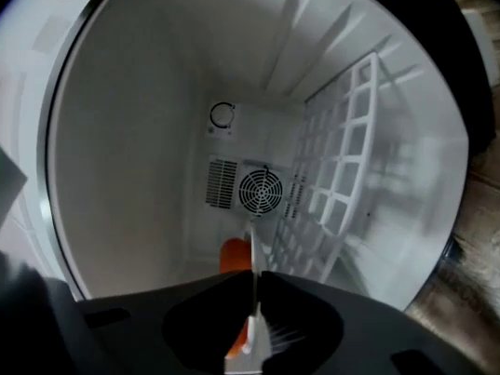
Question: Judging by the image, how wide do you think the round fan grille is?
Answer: It's about 3.0in across.

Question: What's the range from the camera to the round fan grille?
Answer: Estimated at 9.5in.

